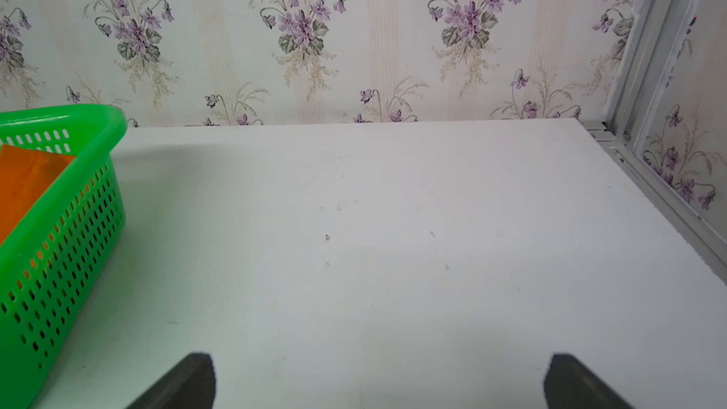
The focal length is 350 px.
### From the tips of the fingers, how far is it to the basket at (49, 252)?
0.23 meters.

